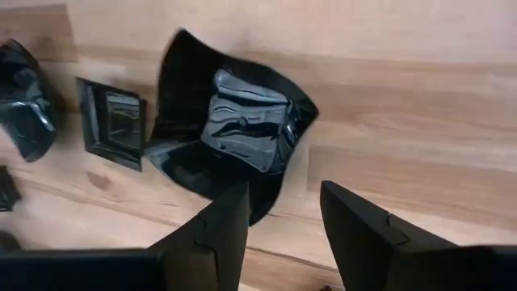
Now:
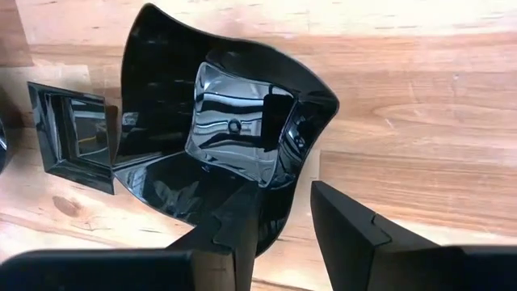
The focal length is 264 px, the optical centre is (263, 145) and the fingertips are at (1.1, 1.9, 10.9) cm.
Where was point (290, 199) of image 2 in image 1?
[280, 182]
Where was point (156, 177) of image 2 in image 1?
[177, 160]
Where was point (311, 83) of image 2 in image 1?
[299, 94]
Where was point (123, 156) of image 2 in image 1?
[153, 142]
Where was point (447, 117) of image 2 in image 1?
[409, 125]
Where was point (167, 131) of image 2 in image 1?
[188, 122]
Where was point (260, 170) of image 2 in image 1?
[262, 158]
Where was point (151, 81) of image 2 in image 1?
[180, 84]
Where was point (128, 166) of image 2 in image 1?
[157, 150]
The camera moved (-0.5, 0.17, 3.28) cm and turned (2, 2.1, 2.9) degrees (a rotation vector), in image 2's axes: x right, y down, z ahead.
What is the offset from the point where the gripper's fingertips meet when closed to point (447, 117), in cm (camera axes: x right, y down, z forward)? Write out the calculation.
Match in image 1: (409, 125)
Lens distortion: small
Without the rotation = (409, 125) rotated by (-2, -2.1, -2.9) degrees = (395, 128)
Disparity in x = 395 - 447 = -52 px
Pixels from centre = 395 - 263 = 132 px
Depth = (focal length · move right - pixels from centre · move ahead) / disparity = (264 · (-0.5) - 132 · 3.28) / (-52) = (-132 - 432.96) / (-52) = -564.96 / (-52) = 10.9 cm
Right of the camera = (x - centre x) · depth / focal length = (447 - 263) · 10.9 / 264 = 7.6 cm
Down from the camera = (y - centre y) · depth / focal length = (117 - 145) · 10.9 / 264 = -1.2 cm
From the fingertips = (right, down, depth) - fingertips = (7.6, -1.2, 10.9) - (1.1, 1.9, 10.9) = (6.5, -3.1, 0.0) cm
If I closed now, would that point be between the fingertips? no
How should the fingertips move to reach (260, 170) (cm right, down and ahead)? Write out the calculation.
Match in image 1: (262, 158)
Lens distortion: small
Without the rotation = (262, 158) rotated by (-2, -2.1, -2.9) degrees = (253, 168)
Disparity in x = 253 - 260 = -7 px, too small to triangulate
Depth ≈ 11.8 cm
Right of the camera = (x - centre x) · depth / focal length = (260 - 263) · 11.8 / 264 = -0.1 cm
Down from the camera = (y - centre y) · depth / focal length = (170 - 145) · 11.8 / 264 = 1.1 cm
From the fingertips = (right, down, depth) - fingertips = (-0.1, 1.1, 11.8) - (1.1, 1.9, 10.9) = (-1.2, -0.8, 0.9) cm
If I closed now, would that point be between the fingertips? maybe
